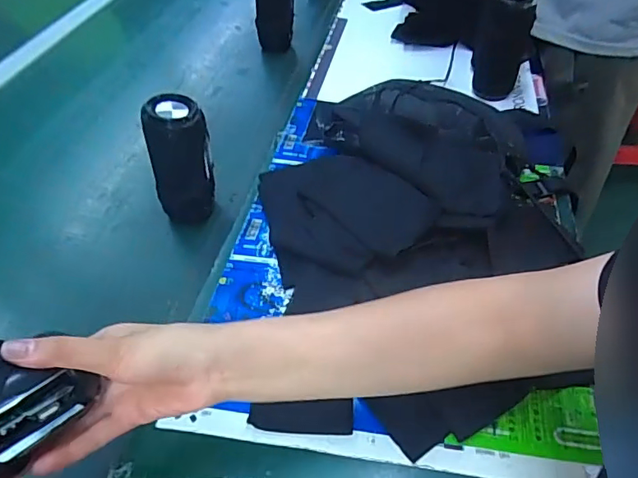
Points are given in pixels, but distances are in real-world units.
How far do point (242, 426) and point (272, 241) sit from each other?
0.21 m

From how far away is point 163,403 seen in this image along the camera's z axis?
0.37 metres

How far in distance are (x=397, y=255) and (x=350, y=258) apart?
0.160ft

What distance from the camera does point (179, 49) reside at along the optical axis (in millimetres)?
912

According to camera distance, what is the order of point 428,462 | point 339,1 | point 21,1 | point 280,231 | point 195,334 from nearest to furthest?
point 195,334 → point 428,462 → point 280,231 → point 339,1 → point 21,1

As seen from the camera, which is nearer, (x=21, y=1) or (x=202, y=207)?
(x=202, y=207)

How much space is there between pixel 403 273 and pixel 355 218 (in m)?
0.08

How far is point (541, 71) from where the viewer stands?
32.46 inches

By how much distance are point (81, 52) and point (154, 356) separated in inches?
32.70

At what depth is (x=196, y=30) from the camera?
3.136 feet

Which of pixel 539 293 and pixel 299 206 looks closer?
pixel 539 293

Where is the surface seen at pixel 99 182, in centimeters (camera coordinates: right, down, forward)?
(-27.6, -7.1, 65.6)

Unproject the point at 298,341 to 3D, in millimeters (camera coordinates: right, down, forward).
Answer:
(-15, 73, 359)

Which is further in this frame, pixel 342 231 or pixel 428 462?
pixel 342 231

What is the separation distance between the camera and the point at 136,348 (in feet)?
1.13

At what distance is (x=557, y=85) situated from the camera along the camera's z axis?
0.81 m

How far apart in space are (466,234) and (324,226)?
0.491 feet

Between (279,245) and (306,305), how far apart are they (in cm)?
8.3

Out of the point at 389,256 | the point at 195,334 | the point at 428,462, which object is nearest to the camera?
the point at 195,334

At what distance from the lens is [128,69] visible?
0.85 meters

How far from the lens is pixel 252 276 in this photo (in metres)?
0.54

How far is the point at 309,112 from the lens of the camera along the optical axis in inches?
29.62

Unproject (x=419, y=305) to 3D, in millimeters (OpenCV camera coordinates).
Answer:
(77, 51, 379)
